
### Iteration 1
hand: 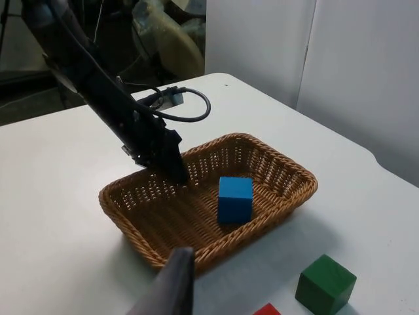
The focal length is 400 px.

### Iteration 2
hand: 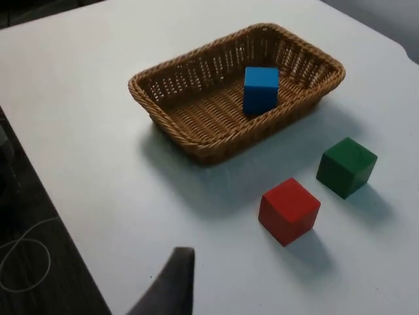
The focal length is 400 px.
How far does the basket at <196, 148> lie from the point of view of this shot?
Approximately 19.8 in
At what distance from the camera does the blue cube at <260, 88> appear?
Approximately 23.3 in
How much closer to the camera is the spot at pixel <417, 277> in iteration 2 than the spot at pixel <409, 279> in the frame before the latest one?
4.2 in
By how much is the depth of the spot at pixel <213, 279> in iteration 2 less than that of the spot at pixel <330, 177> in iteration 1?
11.7 in
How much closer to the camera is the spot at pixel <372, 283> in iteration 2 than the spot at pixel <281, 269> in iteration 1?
4.5 in
